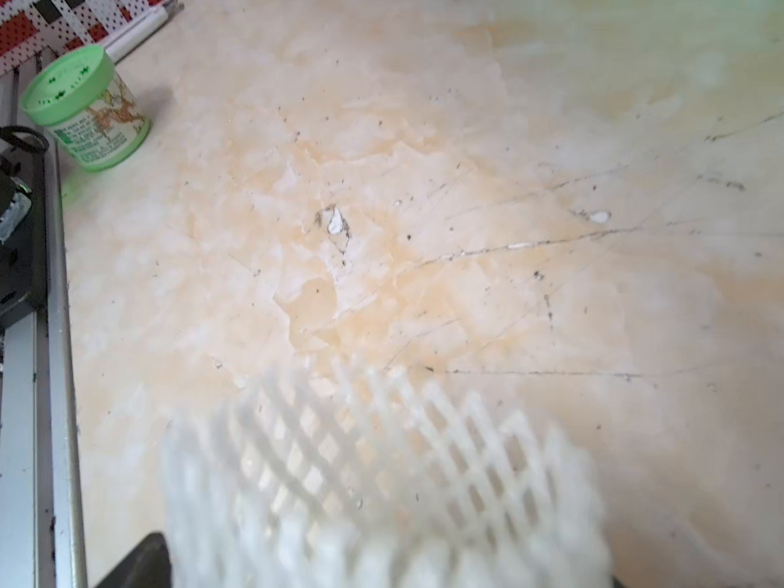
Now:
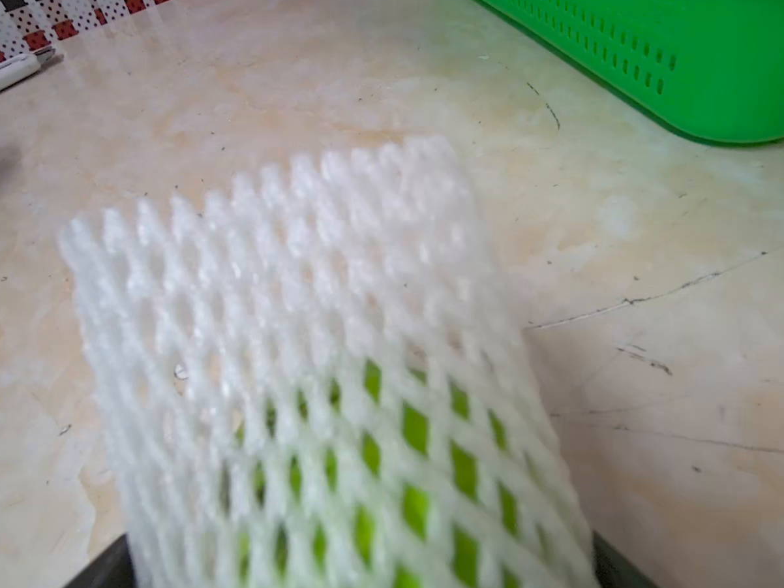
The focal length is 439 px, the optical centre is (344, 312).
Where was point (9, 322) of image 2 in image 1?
[197, 211]
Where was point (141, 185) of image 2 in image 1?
[274, 101]
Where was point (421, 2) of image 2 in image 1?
out of view
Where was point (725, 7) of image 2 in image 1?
out of view
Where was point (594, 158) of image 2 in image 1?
[689, 19]
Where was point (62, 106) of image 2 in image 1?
[194, 47]
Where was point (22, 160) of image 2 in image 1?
[174, 95]
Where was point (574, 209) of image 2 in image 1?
[665, 68]
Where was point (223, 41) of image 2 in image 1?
out of view
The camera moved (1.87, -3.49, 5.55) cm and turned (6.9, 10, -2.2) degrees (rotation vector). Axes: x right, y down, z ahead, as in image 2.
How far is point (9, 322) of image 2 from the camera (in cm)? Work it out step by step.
Match in image 1: (197, 211)
Lens distortion: small
With the camera's turn undone = (197, 211) rotated by (-6.9, -10, 2.2) degrees = (113, 253)
Disparity in x = 113 - 9 = 104 px
Pixels from centre = 113 - 344 = -231 px
Depth = (focal length · move right - pixels from centre · move ahead) / disparity = (439 · 1.87 - (-231) · 5.55) / 104 = (820.93 - (-1282.05)) / 104 = 2102.98 / 104 = 20.2 cm
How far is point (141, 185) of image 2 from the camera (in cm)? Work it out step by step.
Match in image 1: (274, 101)
Lens distortion: small, but non-square pixels can throw off triangulation
Estimated depth ≈ 24.9 cm
